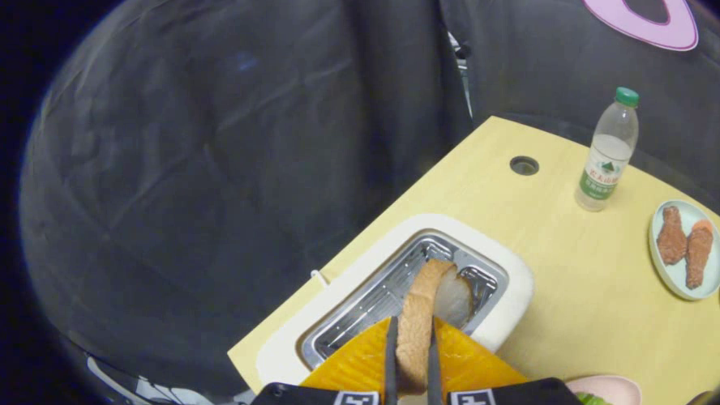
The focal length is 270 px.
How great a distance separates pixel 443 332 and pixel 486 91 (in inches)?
25.27

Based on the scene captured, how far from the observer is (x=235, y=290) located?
0.558 meters

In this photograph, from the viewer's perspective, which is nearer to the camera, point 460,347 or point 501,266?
point 460,347

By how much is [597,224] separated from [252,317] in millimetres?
802

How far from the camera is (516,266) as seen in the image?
5.60 inches

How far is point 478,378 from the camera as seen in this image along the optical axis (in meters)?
0.068

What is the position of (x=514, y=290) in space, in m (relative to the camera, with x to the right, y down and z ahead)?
(0.091, 0.061, 0.131)

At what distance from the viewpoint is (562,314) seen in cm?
22.5

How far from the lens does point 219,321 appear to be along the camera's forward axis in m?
0.563

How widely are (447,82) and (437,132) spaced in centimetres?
16.0

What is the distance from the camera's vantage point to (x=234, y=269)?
21.12 inches

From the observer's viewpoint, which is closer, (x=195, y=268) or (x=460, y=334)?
(x=460, y=334)

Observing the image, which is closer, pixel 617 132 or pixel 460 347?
pixel 460 347

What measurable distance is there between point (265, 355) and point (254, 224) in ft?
1.329

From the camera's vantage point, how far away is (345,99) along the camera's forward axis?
19.44 inches

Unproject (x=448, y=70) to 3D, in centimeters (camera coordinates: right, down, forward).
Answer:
(20.2, -38.8, 56.4)

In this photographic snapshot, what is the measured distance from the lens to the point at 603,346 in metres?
0.167

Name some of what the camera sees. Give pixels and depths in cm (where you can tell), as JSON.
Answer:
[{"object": "light blue plate", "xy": [680, 272]}, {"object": "pale wooden table", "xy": [587, 296], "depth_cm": 22.4}, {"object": "plastic water bottle", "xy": [607, 151]}, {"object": "white toaster", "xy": [514, 285], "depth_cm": 13.4}, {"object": "pink plate", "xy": [620, 394]}]
